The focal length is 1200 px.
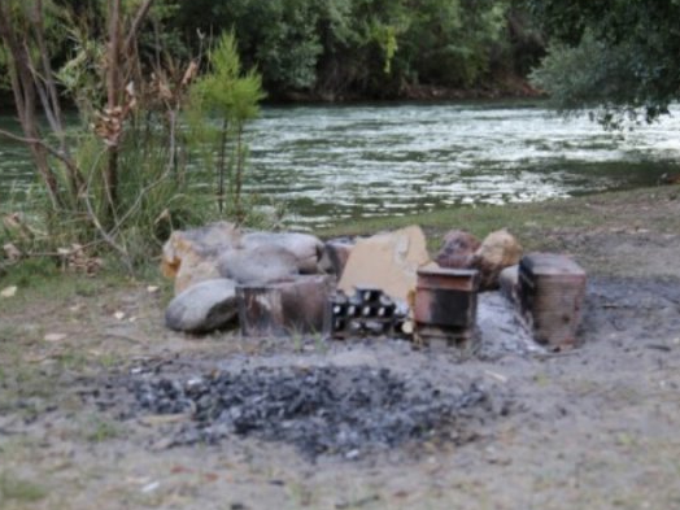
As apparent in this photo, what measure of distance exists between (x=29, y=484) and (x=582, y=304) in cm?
302

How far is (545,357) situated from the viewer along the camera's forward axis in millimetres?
5512

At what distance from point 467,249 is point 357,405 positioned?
2367mm

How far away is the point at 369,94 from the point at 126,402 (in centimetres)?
3760

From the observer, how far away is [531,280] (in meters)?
5.85

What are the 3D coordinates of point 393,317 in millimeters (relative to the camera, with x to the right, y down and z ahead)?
(261, 303, 5851)

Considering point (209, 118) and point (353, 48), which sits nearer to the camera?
point (209, 118)

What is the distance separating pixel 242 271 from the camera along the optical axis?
6.63 m

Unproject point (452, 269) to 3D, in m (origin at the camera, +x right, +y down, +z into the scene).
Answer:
(0.57, 0.07, 6.17)

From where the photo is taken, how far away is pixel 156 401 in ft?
15.5

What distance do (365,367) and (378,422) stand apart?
749 millimetres

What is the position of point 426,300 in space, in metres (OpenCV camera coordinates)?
(0.40, 0.21, 5.63)

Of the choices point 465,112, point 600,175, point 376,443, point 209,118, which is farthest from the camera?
point 465,112

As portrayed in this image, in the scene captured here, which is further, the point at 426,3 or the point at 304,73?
the point at 426,3

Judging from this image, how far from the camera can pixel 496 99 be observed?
136 ft

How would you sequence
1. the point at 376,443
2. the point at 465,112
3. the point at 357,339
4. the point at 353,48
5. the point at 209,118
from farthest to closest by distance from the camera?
the point at 353,48
the point at 465,112
the point at 209,118
the point at 357,339
the point at 376,443

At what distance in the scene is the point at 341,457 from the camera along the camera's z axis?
4114 mm

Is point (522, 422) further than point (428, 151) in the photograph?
No

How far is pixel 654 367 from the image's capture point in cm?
528

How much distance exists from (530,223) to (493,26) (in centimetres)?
3757

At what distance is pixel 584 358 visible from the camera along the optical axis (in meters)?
5.47

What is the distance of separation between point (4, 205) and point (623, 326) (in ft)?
15.4

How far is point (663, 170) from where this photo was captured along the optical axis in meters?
19.1
